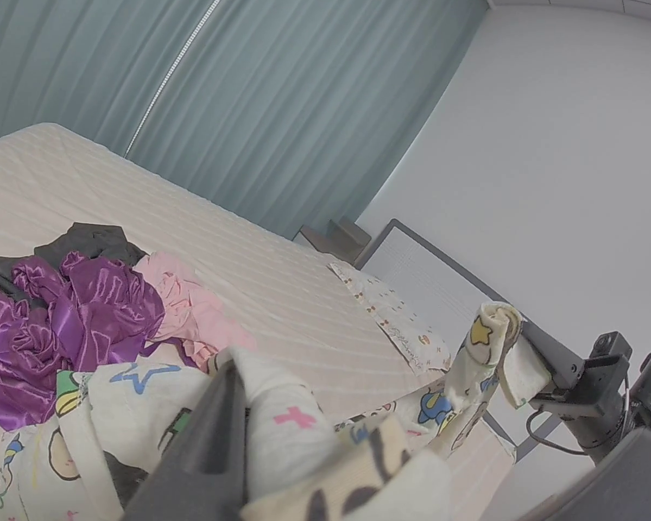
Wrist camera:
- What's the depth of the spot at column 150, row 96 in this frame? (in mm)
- The range from the camera to the spot at column 150, row 96 is 1023 millimetres.
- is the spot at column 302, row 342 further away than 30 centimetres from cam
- yes
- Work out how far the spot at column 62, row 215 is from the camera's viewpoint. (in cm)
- Seen from the camera, the spot at column 62, row 215 lies at a depth of 42.4 centimetres.
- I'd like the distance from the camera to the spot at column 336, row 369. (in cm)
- In camera coordinates, the spot at column 336, row 369 has a depth of 75.6 centimetres.
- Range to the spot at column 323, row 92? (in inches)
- From the lens, the spot at column 323, row 92 is about 58.5 inches away.
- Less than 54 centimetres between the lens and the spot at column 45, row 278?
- yes
